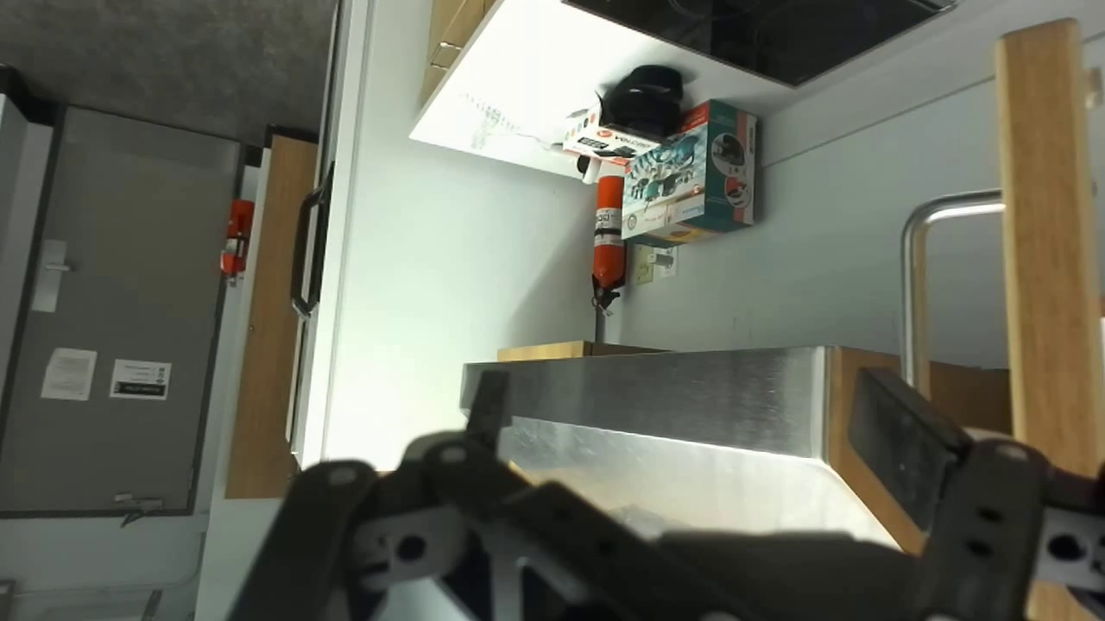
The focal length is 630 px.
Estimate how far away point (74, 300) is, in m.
3.771
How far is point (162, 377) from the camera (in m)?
3.893
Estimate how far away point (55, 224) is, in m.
3.779
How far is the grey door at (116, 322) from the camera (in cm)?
382.7
